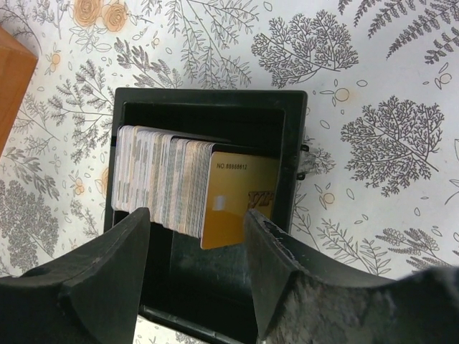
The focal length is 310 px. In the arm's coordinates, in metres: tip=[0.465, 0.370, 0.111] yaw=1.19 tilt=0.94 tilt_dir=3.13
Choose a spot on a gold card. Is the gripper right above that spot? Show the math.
Gold card: pixel (242, 179)
Spot straight below the gripper: (214, 208)
Offset right in the image ≈ 0.010 m
Offset up in the image ≈ 0.015 m
Image right, in the arm's axes = (cos(yaw), sin(yaw)) = (cos(1.19), sin(1.19)) = (0.372, 0.928)
Image up, in the arm's axes = (-sin(yaw), cos(yaw)) = (-0.928, 0.372)
Move = offset right × image right + offset up × image up = 0.010 × (0.372, 0.928) + 0.015 × (-0.928, 0.372) = (-0.010, 0.015) m
New position = tip + move = (0.465, 0.370) + (-0.010, 0.015) = (0.455, 0.385) m
Length of the move = √((-0.010)² + 0.015²) = 0.018 m
Lined up (within 0.02 m)? 0.018 < 0.02, so yes
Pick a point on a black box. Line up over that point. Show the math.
Black box: pixel (196, 299)
Spot straight below the gripper: (214, 208)
Offset right in the image ≈ -0.047 m
Offset up in the image ≈ -0.085 m
Image right, in the arm's axes = (cos(yaw), sin(yaw)) = (cos(1.19), sin(1.19)) = (0.372, 0.928)
Image up, in the arm's axes = (-sin(yaw), cos(yaw)) = (-0.928, 0.372)
Move = offset right × image right + offset up × image up = -0.047 × (0.372, 0.928) + (-0.085) × (-0.928, 0.372) = (0.061, -0.075) m
New position = tip + move = (0.465, 0.370) + (0.061, -0.075) = (0.526, 0.295) m
Length of the move = √(0.061² + (-0.075)²) = 0.097 m
Lined up already (within 0.02 m)? 0.097 ≥ 0.02, so no
